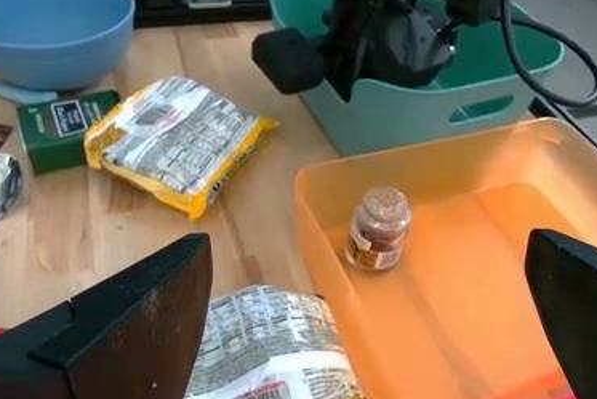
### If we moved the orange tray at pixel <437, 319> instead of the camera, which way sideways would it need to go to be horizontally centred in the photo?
left

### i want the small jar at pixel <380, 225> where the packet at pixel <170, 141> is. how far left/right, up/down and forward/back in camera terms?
left 0.16 metres, then up 0.06 metres, then forward 0.05 metres

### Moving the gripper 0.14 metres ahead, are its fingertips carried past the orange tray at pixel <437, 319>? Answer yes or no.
no

